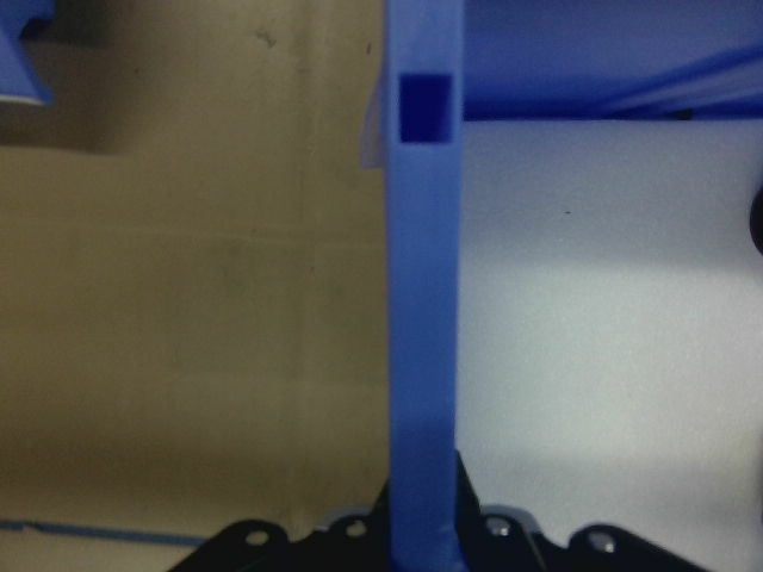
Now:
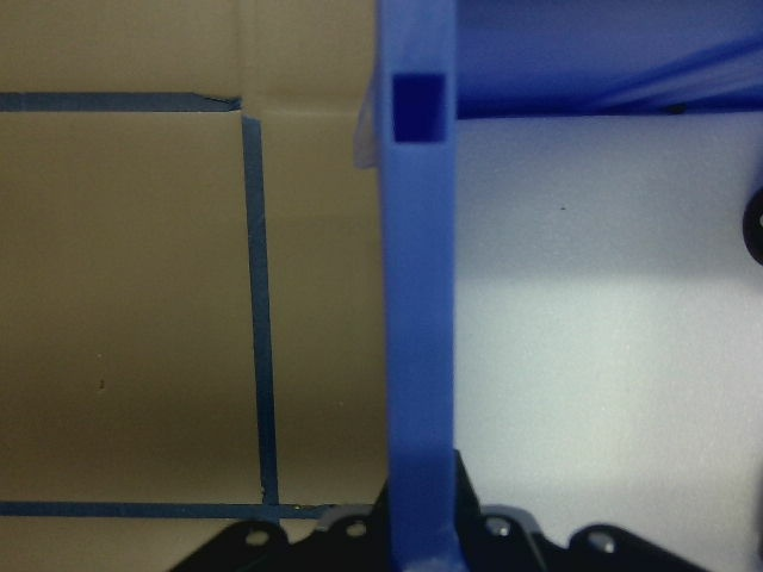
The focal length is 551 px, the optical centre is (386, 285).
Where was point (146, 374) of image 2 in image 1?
out of view
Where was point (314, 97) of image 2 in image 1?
out of view
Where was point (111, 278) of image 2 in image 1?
out of view
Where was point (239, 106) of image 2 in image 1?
out of view
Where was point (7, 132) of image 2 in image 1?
out of view
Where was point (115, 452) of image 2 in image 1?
out of view
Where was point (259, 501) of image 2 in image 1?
out of view
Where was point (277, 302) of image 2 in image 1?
out of view
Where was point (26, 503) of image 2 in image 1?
out of view
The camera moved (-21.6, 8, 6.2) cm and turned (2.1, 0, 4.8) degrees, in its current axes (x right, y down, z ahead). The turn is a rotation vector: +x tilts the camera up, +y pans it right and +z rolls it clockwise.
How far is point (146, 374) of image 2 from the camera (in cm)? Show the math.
Match in image 1: out of view, so can't triangulate
Depth by eye ≈ 32.4 cm
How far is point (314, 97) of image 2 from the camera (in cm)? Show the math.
Match in image 1: out of view, so can't triangulate
Depth by eye ≈ 29.6 cm
